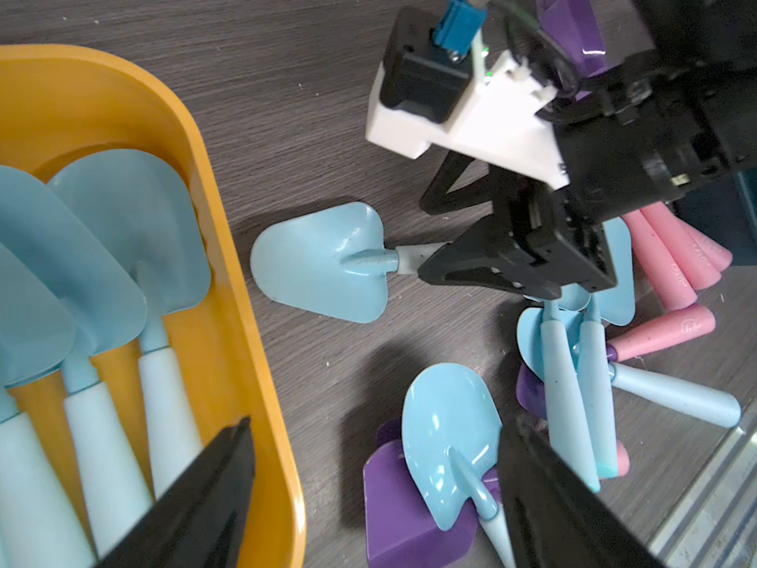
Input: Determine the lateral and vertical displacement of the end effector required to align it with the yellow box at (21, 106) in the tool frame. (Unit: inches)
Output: Aligning the claw with the yellow box at (21, 106) in the gripper's frame takes 5.9 in left and 2.2 in up.
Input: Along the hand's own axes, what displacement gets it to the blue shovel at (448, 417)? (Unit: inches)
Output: It's 2.0 in right, 4.6 in down and 4.0 in forward in the gripper's frame.
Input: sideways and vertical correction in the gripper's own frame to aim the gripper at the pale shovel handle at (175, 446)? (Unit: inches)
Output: Move 3.4 in left and 2.8 in down.
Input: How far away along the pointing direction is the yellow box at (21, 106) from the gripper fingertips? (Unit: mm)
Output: 110 mm in the pointing direction.
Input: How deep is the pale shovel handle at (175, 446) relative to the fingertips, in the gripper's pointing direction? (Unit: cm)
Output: Around 5.2 cm forward.
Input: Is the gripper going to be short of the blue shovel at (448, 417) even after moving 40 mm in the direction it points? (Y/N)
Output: Y
